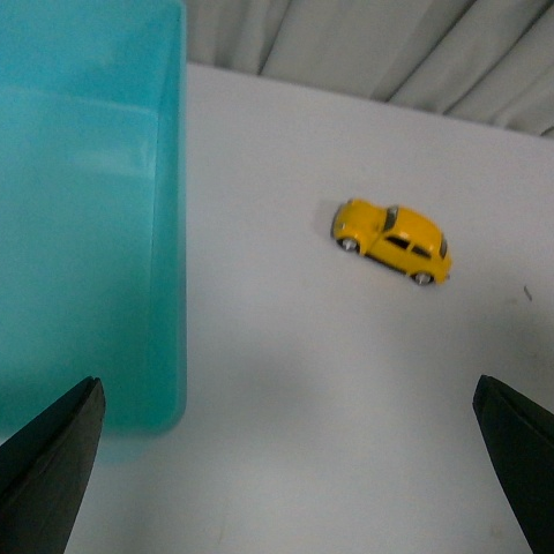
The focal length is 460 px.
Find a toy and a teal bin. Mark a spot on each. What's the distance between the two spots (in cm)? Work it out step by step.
Toy: pixel (394, 236), depth ~ 36.9 cm
Teal bin: pixel (29, 129), depth ~ 36.1 cm
Offset in the image plane ~ 30.1 cm
Depth offset = 36.9 - 36.1 = 0.8 cm
Distance = sqrt(offset in the image plane**2 + depth offset**2) = sqrt(30.1**2 + 0.8**2) = 30.1 cm
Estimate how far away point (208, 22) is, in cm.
42.4
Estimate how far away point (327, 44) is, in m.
0.45
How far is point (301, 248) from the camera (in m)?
0.38
